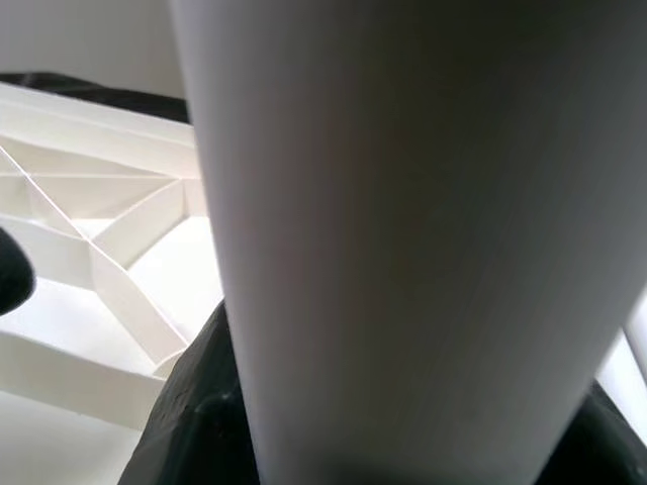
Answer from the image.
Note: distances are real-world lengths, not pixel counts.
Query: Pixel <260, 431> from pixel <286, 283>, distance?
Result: 2.5cm
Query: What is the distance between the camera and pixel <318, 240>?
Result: 5.0cm
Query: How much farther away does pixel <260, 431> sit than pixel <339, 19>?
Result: 2.1cm
